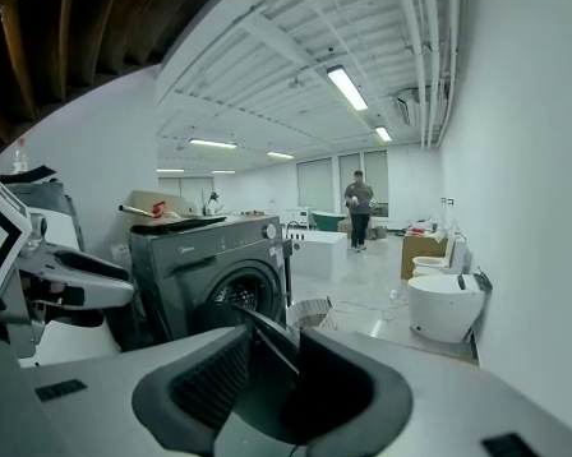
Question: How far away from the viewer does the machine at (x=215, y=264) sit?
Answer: Around 0.67m.

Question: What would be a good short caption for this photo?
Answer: Robot gripper's view of a bright room with home appliances

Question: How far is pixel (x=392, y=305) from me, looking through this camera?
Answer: Around 2.43m.

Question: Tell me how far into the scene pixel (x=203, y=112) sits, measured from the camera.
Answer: Around 3.79m.

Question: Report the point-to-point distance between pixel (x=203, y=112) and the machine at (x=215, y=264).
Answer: Around 4.49m.

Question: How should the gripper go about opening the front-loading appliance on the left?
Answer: Grip the edge of the round door and pull it gently outward so it swings on its hinge.

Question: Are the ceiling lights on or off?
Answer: Switched on

